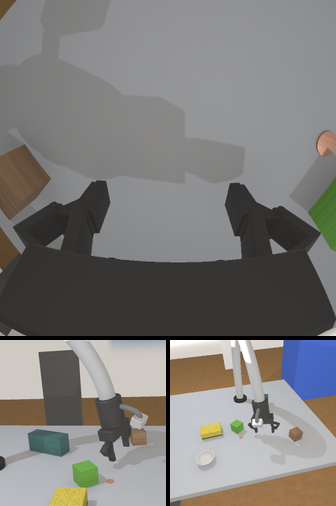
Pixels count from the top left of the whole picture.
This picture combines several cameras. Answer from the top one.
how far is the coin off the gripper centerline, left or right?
11.5 centimeters right

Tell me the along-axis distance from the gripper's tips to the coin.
Approximately 1.0 centimeters

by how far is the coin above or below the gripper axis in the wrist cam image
3.4 centimeters up

